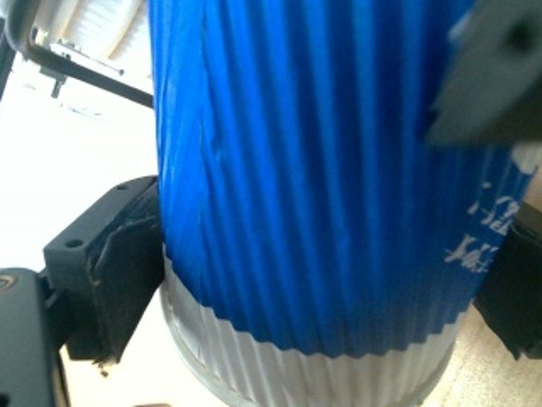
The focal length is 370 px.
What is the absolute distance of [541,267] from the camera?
7.0cm

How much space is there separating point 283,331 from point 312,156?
0.031m

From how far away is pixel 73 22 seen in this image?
0.116 meters

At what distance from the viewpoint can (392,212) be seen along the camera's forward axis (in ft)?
0.170

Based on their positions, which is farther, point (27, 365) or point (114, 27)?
point (114, 27)

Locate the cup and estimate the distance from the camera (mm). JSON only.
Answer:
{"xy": [310, 187], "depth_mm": 52}

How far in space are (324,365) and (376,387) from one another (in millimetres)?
12

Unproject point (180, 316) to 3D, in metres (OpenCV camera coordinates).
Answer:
(-0.019, 0.023, 0.076)

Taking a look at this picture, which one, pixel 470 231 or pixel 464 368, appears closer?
pixel 470 231

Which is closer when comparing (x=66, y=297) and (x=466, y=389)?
(x=66, y=297)

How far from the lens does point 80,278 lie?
0.222ft

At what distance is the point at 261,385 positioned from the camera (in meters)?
0.070

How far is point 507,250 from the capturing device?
0.079 metres

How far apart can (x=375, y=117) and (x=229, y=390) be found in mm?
60

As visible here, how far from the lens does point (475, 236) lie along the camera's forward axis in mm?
57

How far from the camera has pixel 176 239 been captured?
0.068 meters

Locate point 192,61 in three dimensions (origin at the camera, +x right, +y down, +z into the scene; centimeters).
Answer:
(-1.1, -1.9, 5.0)

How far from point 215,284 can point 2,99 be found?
4.318ft
